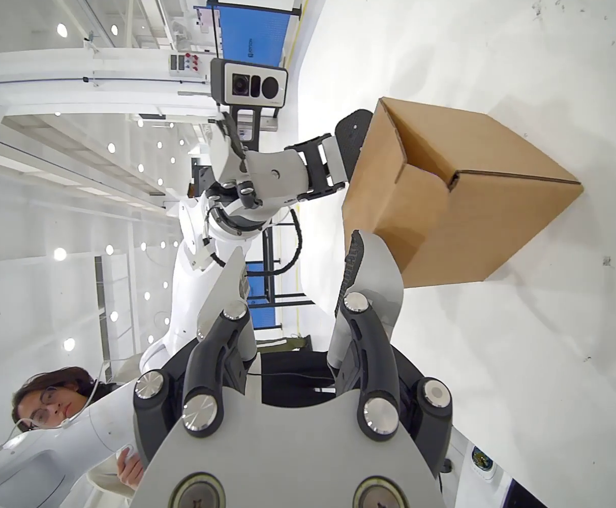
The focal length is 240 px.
The range from the camera to the carton located at 476,225 is 11.5 cm.
From where the picture was taken, pixel 491,431 is about 16.5 cm away.
From the camera, pixel 50,64 is more distant than pixel 488,279 by 227.4 cm.
The estimated distance from pixel 50,64 to the carton located at 476,225 is 453.6 cm.
In camera coordinates, pixel 115,325 has a depth of 432.3 cm.
Between pixel 396,292 and pixel 81,295, the more distant from the lens is pixel 81,295.
The camera's distance to pixel 541,139 comes out to 12.6 cm.
Pixel 81,295 lies at a distance from pixel 491,431 of about 531.8 cm.
